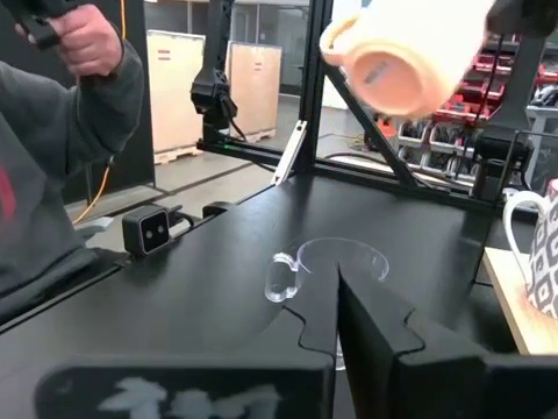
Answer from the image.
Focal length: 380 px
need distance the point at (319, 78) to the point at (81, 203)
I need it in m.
2.138 metres

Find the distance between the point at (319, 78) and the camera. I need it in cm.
71.9 centimetres

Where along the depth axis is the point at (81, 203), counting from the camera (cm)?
240.1 centimetres

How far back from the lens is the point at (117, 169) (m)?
2.565 metres

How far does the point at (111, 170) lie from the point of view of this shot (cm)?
252.4 centimetres

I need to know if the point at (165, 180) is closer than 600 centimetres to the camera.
yes

